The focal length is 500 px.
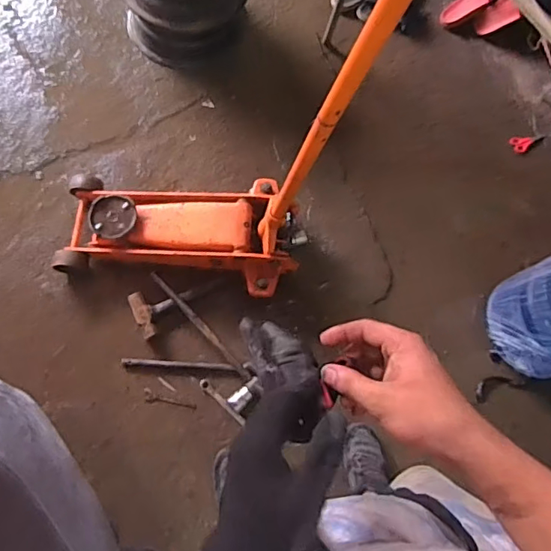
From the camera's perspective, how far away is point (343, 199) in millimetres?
1530

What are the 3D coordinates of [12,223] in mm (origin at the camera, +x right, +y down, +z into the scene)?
(-804, -158, 1445)

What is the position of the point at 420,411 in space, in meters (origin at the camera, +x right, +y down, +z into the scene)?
(0.107, 0.100, 0.406)

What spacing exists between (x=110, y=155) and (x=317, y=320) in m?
0.82

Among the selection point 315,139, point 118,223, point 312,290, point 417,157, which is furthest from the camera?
point 417,157

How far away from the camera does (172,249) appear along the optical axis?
1355 millimetres

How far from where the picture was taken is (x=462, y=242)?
5.377ft

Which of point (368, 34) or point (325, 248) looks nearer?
point (368, 34)

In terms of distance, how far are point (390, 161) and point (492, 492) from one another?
1.35 meters

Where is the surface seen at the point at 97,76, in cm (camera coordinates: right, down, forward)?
(-61.0, -68.6, 159.5)

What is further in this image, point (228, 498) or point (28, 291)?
point (28, 291)

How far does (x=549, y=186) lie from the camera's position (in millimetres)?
1743

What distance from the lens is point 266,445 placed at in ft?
1.32

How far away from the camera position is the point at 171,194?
135.7 centimetres

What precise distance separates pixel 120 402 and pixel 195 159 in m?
0.76

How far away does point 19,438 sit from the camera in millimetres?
666

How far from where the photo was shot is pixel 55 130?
1520 millimetres

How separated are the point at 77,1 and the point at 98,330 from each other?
122.4 centimetres

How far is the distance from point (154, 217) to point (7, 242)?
1.565 ft

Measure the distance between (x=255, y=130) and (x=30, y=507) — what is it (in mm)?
1287

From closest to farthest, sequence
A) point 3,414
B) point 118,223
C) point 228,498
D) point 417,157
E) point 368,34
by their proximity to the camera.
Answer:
point 228,498 → point 368,34 → point 3,414 → point 118,223 → point 417,157

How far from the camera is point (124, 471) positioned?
1.32 m

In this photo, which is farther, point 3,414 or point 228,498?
point 3,414
